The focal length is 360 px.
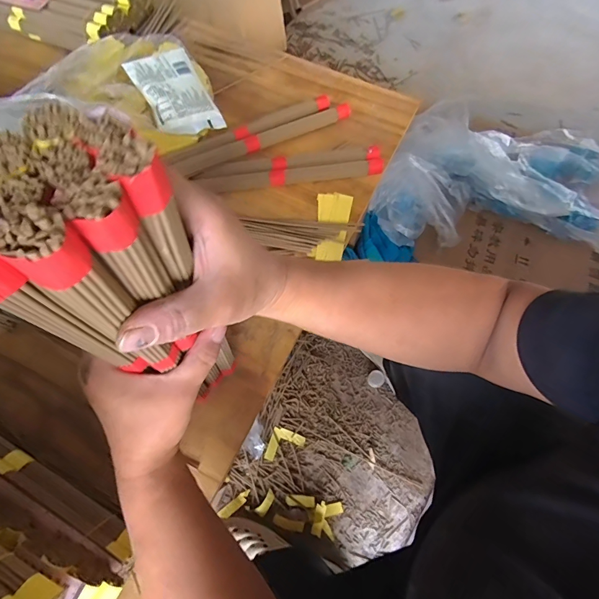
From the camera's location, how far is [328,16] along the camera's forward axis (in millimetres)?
1341

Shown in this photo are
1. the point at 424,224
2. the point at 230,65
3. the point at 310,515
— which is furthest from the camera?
the point at 424,224

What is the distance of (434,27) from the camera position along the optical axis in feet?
4.21

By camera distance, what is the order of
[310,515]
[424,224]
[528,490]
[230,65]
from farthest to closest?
[424,224] > [310,515] > [230,65] > [528,490]

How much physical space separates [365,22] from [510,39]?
0.52m

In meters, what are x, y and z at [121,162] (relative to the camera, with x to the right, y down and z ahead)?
(-0.067, -0.052, 0.138)

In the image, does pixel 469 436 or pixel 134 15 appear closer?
pixel 469 436

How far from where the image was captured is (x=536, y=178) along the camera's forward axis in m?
0.91

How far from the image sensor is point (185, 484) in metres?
0.29

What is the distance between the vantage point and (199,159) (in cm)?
51.3

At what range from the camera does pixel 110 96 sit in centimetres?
49.5

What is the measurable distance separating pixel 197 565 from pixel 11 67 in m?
0.80

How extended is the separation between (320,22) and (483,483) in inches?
61.12

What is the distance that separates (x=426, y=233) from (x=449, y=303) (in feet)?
2.34

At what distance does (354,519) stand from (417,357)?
0.59 metres

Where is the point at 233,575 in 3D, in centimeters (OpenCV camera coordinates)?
(-5.1, 21.5, 28.4)

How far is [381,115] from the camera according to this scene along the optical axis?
0.58m

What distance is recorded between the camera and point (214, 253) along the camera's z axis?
218mm

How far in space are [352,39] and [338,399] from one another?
1.25 metres

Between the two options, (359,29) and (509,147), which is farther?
(359,29)

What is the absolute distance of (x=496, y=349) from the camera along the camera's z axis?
12.13 inches

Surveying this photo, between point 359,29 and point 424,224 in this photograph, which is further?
point 359,29

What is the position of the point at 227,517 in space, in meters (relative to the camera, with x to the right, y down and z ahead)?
(-0.147, 0.444, 0.743)
